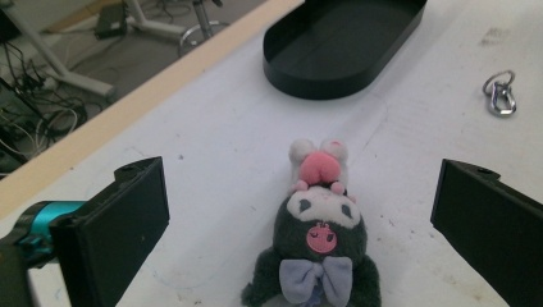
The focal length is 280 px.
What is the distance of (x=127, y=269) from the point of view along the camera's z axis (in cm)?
6.8

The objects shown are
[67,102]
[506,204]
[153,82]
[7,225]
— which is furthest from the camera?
[67,102]

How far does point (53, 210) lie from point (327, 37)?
406 millimetres

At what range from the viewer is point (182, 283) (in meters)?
0.216

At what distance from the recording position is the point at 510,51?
0.347 m

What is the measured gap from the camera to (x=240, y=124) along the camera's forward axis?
0.315 metres

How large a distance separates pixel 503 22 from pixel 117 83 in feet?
5.429

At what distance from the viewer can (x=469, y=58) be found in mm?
346

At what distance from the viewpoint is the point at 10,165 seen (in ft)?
3.773

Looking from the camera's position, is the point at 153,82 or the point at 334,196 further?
the point at 153,82

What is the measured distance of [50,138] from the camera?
4.189 feet

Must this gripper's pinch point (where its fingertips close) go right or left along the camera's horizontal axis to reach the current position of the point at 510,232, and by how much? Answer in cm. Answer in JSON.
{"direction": "right", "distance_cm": 4.9}

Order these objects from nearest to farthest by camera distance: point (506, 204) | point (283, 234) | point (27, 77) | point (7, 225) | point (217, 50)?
1. point (506, 204)
2. point (283, 234)
3. point (7, 225)
4. point (217, 50)
5. point (27, 77)

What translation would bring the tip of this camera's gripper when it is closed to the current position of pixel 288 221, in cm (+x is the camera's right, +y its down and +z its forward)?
(0.2, 3.8, 7.2)

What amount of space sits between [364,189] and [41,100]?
1833 millimetres

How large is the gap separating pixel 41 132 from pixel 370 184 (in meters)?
1.579

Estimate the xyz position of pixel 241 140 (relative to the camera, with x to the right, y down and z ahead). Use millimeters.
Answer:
(-33, -15, 301)

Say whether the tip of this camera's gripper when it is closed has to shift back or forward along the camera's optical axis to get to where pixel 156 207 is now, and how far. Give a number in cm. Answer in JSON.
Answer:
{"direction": "back", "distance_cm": 3.0}

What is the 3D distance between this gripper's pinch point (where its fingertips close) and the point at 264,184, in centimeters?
15.2

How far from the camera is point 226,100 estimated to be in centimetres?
34.3

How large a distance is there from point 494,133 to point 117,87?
5.453 ft

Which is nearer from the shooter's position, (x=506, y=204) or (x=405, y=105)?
(x=506, y=204)

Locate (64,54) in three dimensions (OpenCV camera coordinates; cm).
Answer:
(-133.9, -64.2, 178.1)

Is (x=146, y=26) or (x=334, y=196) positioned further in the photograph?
(x=146, y=26)

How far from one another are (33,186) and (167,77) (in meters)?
0.214

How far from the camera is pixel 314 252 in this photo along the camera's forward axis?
175 mm

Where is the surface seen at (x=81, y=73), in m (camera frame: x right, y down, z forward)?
(-1.120, -0.471, 1.622)
